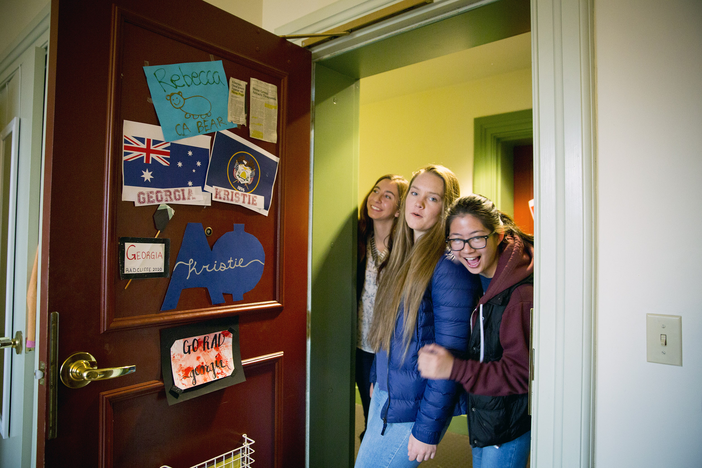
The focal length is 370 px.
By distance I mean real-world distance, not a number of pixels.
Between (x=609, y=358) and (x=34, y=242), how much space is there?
1690mm

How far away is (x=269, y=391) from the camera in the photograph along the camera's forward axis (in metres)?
1.32

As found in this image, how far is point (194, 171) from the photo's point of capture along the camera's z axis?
1105 millimetres

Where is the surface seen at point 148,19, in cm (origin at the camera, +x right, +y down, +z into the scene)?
(-55, -58, 101)

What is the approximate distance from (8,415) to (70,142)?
1.13 meters

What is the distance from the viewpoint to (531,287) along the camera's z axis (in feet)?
3.72

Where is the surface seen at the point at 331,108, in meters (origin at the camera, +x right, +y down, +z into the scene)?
(-0.08, -0.53, 1.58)

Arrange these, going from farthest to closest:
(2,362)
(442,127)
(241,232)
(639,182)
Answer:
(442,127)
(2,362)
(241,232)
(639,182)

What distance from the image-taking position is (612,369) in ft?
2.69

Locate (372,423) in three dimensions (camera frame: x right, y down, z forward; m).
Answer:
(0.08, 0.72, 1.41)

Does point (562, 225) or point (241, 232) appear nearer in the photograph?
point (562, 225)

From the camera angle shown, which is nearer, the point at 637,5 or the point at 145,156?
the point at 637,5

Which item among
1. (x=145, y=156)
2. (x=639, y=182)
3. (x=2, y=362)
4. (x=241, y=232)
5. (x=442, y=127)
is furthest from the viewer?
(x=442, y=127)

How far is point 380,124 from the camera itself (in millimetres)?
3533

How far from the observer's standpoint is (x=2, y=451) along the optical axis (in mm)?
1405

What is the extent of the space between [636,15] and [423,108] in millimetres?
2498

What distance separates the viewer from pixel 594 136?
2.78 feet

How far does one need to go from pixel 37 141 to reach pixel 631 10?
1.74 metres

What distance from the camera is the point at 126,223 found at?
0.98 meters

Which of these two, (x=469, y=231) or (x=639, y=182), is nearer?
(x=639, y=182)

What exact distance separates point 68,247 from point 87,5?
585 mm

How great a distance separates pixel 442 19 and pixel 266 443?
154 cm

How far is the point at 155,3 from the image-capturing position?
103 cm
